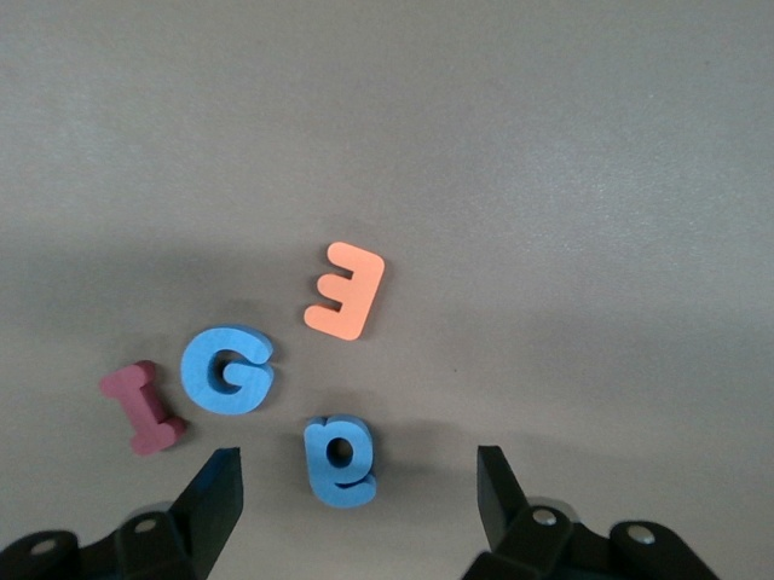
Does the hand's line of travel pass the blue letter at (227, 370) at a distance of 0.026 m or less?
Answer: nope
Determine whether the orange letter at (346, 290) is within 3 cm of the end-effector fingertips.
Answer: nope
